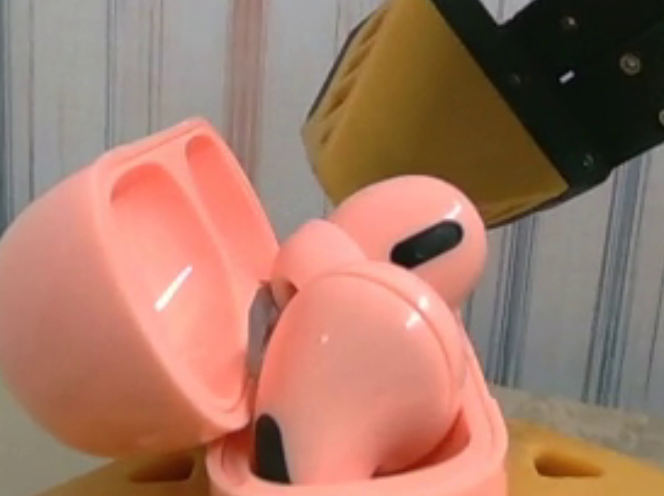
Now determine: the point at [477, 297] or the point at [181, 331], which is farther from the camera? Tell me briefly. The point at [477, 297] is the more distant one.
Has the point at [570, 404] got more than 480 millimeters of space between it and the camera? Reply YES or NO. YES
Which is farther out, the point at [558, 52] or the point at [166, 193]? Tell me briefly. Farther: the point at [558, 52]
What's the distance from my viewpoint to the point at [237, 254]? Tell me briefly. Approximately 91 millimeters.
